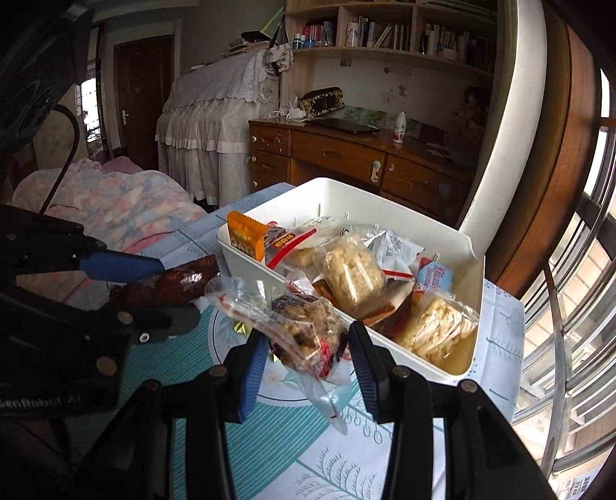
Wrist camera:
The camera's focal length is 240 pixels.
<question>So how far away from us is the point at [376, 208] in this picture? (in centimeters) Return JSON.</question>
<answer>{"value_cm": 37.8}</answer>
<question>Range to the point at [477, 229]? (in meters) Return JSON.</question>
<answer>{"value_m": 0.505}</answer>
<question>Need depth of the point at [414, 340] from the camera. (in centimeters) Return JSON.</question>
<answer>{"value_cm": 19.6}</answer>
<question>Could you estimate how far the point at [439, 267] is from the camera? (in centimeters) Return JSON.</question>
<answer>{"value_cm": 31.5}</answer>
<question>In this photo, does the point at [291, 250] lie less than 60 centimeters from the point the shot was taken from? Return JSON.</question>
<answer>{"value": true}</answer>
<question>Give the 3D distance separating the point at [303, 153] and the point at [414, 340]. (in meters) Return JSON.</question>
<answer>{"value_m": 1.037}</answer>
